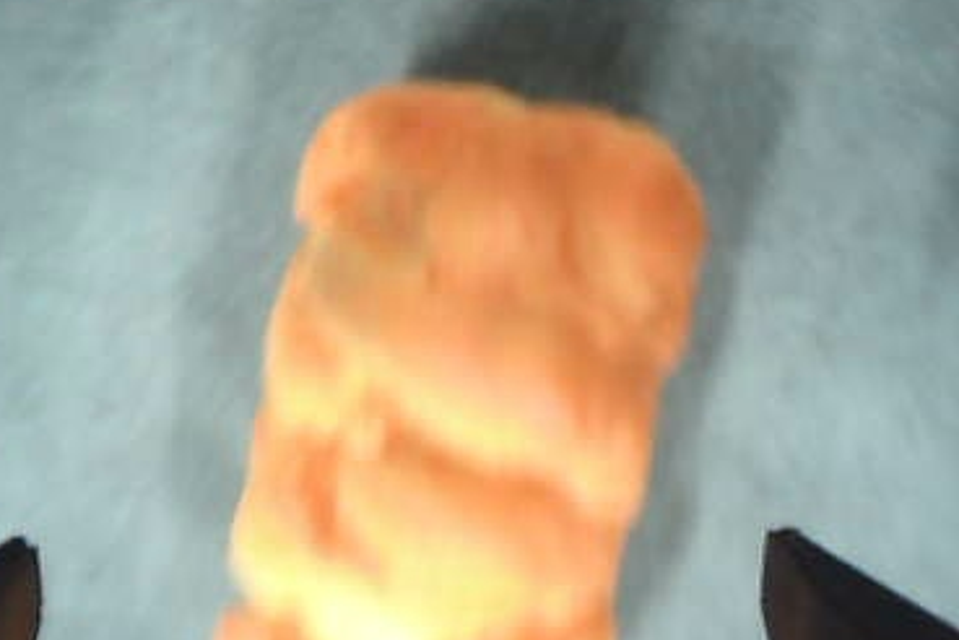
Input: In the image from the wrist camera, what shift lines the gripper up on the golden-orange bread at (479,321), in metres? Answer in a sentence.
Output: To line the gripper up with the golden-orange bread at (479,321), it should move 0.008 meters to the right and 0.019 meters up.
Input: Determine the axial distance between the fingertips and the golden-orange bread at (479,321). [metres] Answer in a sentence.
Output: The golden-orange bread at (479,321) lies ahead of the gripper tips, along the gripper axis, by 0.023 meters.
